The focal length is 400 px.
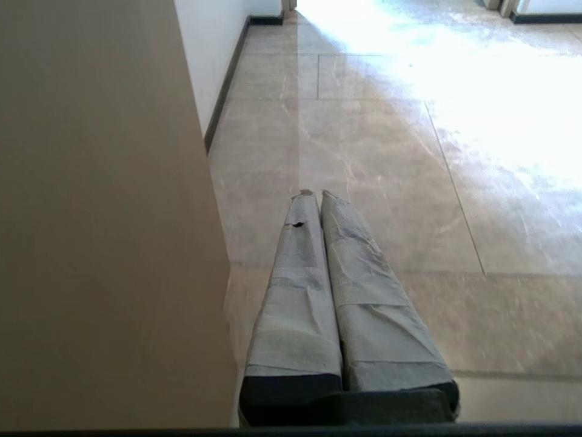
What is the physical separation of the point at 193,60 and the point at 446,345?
100.4 cm

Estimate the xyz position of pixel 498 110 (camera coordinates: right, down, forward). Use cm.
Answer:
(76.0, -39.6, 146.6)

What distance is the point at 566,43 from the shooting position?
1872 mm

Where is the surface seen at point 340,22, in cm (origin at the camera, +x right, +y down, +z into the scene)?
(26.0, -103.8, 211.5)

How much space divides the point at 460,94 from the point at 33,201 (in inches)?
64.22

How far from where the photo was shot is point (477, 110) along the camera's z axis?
1.463 m

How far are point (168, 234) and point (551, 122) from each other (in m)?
1.472

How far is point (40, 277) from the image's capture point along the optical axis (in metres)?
0.213

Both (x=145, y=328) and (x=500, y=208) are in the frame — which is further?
(x=500, y=208)

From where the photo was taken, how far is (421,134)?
1.362 meters

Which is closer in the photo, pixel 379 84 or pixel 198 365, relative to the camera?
pixel 198 365

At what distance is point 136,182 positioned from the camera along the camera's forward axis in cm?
33.7

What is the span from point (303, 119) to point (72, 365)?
1.293 m

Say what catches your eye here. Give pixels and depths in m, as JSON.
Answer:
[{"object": "brown door panel", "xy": [47, 213], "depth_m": 0.219}]

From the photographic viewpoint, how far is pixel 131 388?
325mm

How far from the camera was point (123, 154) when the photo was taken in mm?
311

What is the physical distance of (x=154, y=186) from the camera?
14.94 inches
